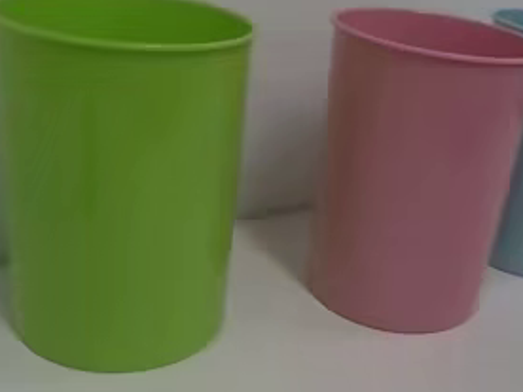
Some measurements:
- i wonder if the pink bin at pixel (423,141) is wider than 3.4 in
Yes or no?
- Yes
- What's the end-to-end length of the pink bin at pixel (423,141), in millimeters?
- 266 mm
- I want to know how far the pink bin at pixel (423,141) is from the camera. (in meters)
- 0.519 m
